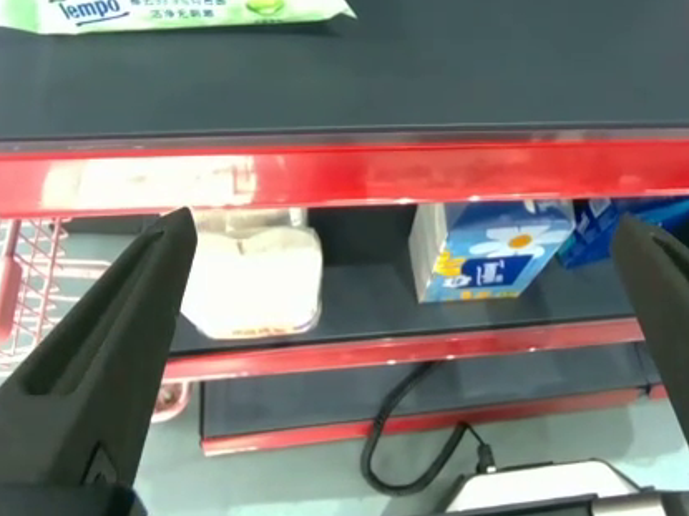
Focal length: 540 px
Query: What is the true 3D distance from the white pack @ (251,271) to the blue carton @ (500,254)?
Result: ~27.4 cm
Query: How far away does the spot at (414,32) sit from the point where this was shot?
Result: ~34.9 cm
Query: Find the distance between the blue carton @ (500,254) and the camera.
Result: ~60.2 cm
Query: Are the camera and the spot at (513,355) separated by more than 80 cm? (yes/no)
Result: yes
Query: How far back from the lens is the white pack @ (251,271)?
Result: ~58.6 cm
Query: what depth is the spot at (505,385) at
Result: ~102.3 cm
